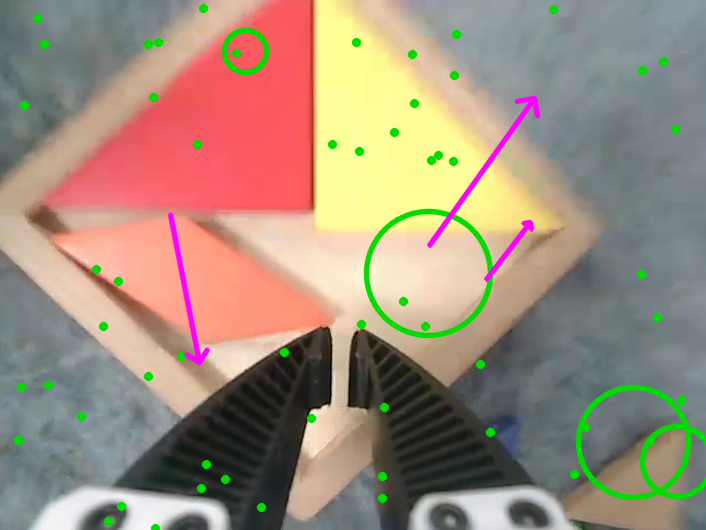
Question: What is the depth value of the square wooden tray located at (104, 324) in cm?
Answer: Looks like 13.3 cm.

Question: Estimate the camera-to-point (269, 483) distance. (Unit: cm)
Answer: That's 8.6 cm.

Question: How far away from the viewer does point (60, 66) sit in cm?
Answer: Its depth is about 13.6 cm.

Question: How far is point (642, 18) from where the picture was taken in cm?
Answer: About 15.1 cm.

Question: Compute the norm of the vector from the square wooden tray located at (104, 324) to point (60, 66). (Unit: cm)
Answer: It comes to 7.1 cm.

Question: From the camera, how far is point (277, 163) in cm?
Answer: The depth is 13.8 cm.

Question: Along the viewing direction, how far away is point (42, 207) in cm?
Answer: I'd estimate 13.5 cm.

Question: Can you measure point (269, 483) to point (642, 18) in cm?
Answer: The distance is about 16.4 cm.

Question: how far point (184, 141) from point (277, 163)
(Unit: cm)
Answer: Best guess: 2.6 cm.

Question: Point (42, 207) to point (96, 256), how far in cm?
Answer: About 2.0 cm.

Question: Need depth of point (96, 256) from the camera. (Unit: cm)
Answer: 13.4 cm or so.

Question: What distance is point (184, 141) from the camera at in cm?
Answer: 13.6 cm or so.

